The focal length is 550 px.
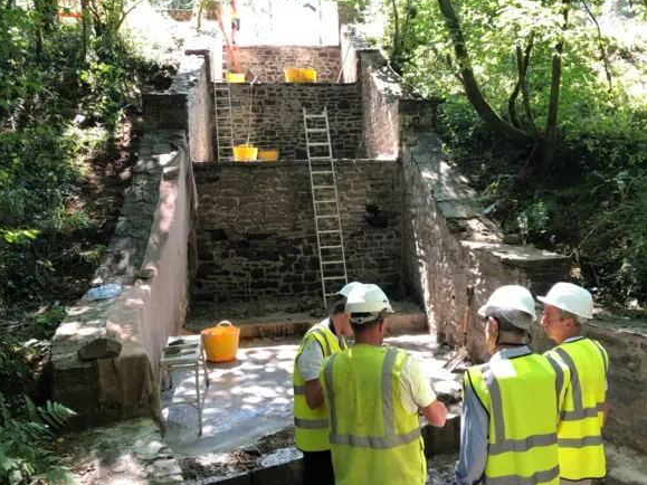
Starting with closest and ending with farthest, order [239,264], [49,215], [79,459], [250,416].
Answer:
[79,459] → [250,416] → [49,215] → [239,264]

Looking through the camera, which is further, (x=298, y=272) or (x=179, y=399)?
(x=298, y=272)

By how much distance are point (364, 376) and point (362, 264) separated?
6.34m

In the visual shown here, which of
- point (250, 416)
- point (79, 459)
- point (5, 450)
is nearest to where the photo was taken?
point (5, 450)

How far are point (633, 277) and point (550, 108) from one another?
251 centimetres

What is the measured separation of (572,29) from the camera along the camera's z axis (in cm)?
597

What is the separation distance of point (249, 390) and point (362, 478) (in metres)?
3.29

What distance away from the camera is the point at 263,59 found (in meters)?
14.7

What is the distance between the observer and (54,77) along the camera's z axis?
28.9ft

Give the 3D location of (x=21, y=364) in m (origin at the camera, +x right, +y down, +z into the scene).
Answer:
(-2.17, 0.88, 3.95)

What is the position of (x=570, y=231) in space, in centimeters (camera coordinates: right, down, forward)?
(276, -12, 607)

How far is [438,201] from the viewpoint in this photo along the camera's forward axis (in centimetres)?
694

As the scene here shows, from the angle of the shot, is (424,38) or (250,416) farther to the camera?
(424,38)

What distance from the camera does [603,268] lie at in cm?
543

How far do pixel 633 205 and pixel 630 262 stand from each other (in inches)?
29.5

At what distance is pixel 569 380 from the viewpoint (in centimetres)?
252

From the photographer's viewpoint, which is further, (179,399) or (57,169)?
(57,169)

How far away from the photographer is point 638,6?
8296mm

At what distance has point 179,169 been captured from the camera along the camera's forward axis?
718cm

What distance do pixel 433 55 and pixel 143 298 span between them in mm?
7586

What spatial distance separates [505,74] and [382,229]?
10.3 feet

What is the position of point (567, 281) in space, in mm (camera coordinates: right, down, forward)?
(2266, 359, 5042)

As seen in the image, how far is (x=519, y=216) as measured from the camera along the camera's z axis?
6438mm
